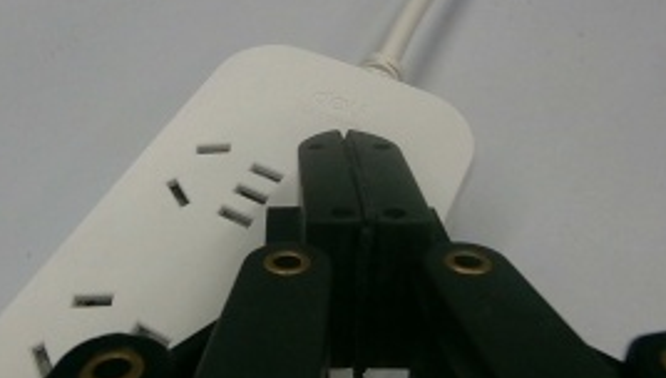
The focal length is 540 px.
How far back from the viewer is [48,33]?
197 millimetres

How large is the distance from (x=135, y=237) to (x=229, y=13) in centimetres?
12.0

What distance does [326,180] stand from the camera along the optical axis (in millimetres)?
94

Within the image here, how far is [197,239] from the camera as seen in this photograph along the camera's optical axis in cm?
11.1

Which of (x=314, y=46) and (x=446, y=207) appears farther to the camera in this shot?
(x=314, y=46)

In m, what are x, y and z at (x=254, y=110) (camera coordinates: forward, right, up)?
(0.131, -0.019, 0.019)

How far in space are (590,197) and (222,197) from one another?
0.104m

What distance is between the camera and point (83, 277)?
10.5 centimetres

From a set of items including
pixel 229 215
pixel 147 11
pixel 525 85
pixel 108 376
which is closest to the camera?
pixel 108 376

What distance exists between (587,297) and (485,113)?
0.065 metres

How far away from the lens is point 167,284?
0.343ft

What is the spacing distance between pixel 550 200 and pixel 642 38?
84 mm

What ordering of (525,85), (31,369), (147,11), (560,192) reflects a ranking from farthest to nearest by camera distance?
(147,11)
(525,85)
(560,192)
(31,369)

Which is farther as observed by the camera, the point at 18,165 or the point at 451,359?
the point at 18,165

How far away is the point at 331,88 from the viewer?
0.136m

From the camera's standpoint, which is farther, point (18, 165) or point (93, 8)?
point (93, 8)

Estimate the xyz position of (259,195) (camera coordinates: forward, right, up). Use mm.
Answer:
(118, -16, -1)

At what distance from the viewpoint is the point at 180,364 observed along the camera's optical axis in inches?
2.56

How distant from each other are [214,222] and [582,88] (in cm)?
13.2

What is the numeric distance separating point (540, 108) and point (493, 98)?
0.049ft

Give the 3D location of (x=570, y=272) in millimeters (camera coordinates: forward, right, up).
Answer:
(142, 61, -22)

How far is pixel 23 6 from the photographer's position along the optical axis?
0.678ft

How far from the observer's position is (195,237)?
0.111 m
